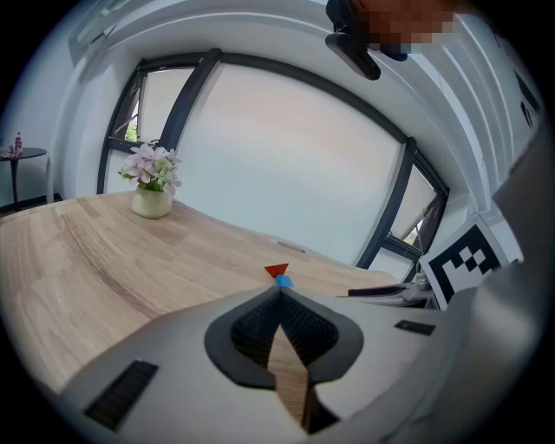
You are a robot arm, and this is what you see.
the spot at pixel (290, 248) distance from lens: 19.1 inches.
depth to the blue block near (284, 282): 10.2 inches.
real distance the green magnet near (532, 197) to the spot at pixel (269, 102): Not in the image.
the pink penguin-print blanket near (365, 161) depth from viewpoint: Not found.
